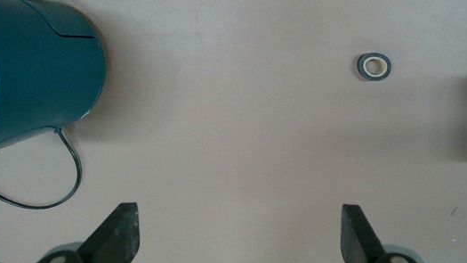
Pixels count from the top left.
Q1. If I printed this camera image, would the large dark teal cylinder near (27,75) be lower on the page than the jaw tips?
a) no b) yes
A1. a

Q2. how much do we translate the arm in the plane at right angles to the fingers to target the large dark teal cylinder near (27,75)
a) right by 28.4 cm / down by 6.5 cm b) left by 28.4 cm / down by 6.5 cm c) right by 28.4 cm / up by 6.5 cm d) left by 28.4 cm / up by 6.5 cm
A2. d

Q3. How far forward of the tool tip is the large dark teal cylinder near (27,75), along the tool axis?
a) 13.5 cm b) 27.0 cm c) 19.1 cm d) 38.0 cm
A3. b

